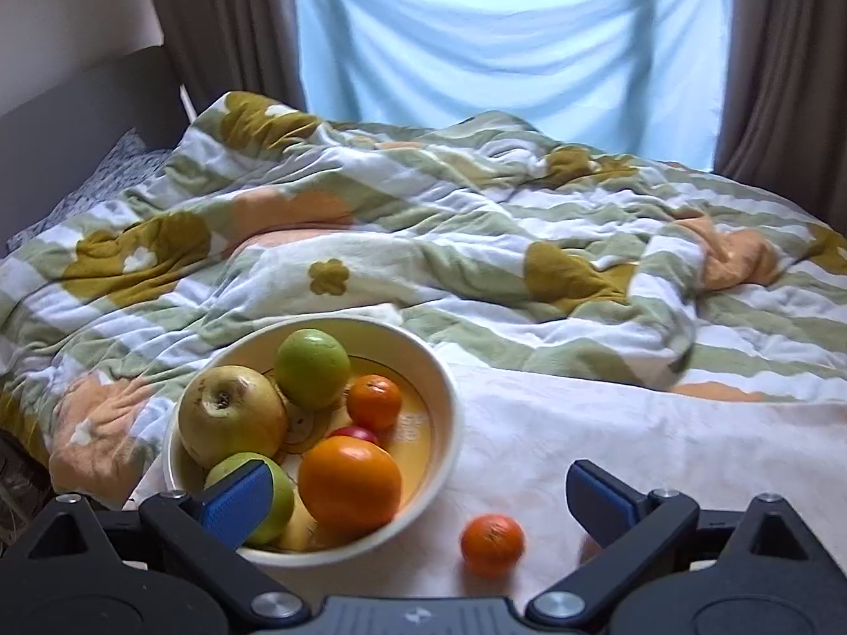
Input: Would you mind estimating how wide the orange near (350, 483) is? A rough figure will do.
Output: 5 centimetres
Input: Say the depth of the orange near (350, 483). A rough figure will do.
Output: 23 centimetres
